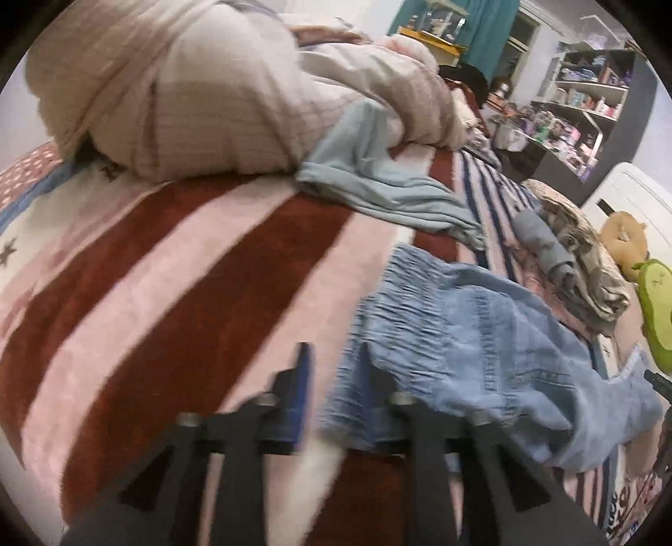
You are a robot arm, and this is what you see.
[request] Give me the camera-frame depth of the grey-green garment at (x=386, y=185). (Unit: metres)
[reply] Close to 0.346 m.
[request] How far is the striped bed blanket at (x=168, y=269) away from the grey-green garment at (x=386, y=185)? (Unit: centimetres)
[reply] Roughly 29.8 cm.
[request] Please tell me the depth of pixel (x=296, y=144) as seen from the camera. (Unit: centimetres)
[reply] Roughly 25.2 cm from the viewpoint.
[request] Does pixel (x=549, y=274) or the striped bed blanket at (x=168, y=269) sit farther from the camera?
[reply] Pixel (x=549, y=274).
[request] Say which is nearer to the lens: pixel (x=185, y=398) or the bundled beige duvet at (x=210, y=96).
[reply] Pixel (x=185, y=398) is closest.
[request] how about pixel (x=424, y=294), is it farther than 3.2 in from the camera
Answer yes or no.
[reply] yes
